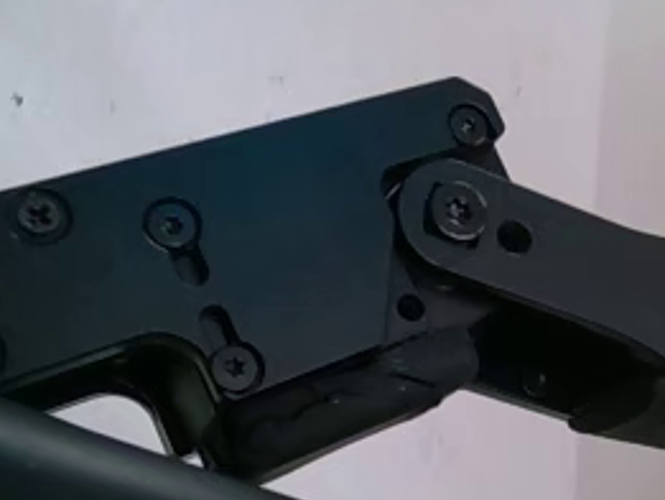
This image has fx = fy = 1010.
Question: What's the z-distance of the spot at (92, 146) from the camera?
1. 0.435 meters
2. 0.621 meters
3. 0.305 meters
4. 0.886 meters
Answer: 3. 0.305 meters

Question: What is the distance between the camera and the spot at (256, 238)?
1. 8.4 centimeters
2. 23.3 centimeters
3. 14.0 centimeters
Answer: 1. 8.4 centimeters

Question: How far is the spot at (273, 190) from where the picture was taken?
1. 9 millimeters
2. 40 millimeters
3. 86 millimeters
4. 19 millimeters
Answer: 3. 86 millimeters

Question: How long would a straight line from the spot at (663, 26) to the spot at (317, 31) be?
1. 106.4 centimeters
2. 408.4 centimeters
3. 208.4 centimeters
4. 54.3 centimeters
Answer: 4. 54.3 centimeters

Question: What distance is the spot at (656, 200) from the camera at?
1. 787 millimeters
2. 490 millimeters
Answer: 1. 787 millimeters

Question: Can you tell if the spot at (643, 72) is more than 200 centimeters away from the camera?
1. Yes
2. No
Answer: 2. No

